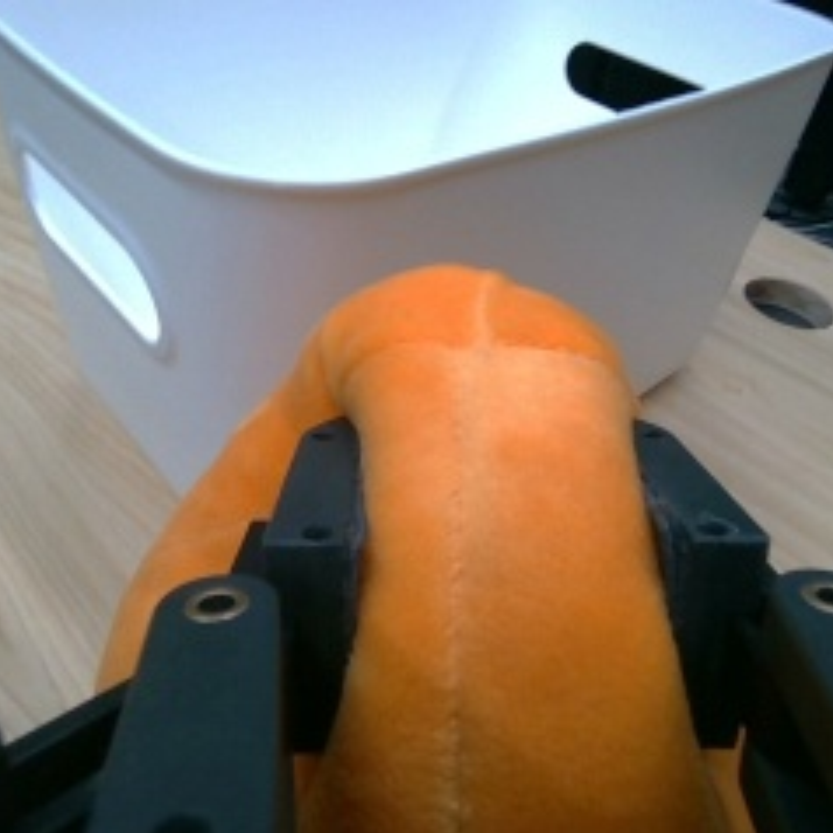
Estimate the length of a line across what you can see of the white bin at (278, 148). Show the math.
Actual span ≈ 24.4 cm
Edge pixels: (43, 245), (743, 245)
Span in the image = 743 - 43 = 700 px
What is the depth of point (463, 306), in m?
0.110
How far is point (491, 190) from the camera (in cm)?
16.2
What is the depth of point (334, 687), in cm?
7.5
